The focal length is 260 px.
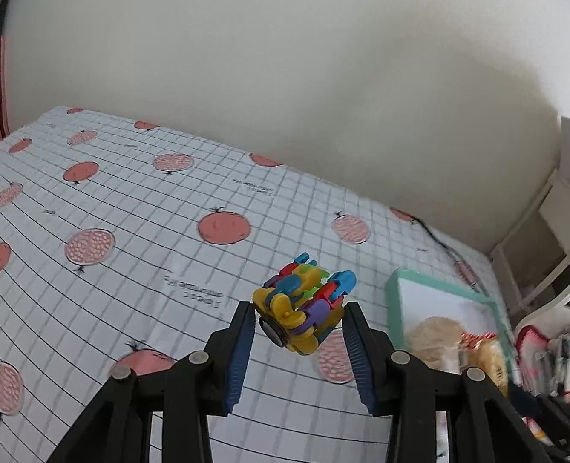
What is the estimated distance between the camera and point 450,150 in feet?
1.517

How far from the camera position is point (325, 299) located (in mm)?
105

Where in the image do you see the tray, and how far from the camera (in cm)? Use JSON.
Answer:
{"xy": [395, 290], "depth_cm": 31.1}

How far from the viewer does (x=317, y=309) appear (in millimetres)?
101

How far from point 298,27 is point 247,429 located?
607 millimetres

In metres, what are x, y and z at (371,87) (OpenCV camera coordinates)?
(0.165, -0.284, 0.436)

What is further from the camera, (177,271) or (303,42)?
(303,42)

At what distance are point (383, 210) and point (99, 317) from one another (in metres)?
0.489

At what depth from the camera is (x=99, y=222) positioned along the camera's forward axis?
0.946 ft

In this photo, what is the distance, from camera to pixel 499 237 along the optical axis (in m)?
0.536

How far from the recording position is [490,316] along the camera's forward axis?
33.6cm

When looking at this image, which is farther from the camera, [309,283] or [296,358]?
[296,358]

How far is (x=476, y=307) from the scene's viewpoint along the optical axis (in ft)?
1.148

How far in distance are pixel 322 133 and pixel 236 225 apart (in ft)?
0.980

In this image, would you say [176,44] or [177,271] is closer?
[177,271]

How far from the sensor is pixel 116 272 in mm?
250

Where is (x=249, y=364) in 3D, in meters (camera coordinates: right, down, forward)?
(-0.035, 0.126, 0.225)

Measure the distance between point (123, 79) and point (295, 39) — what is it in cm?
46.3
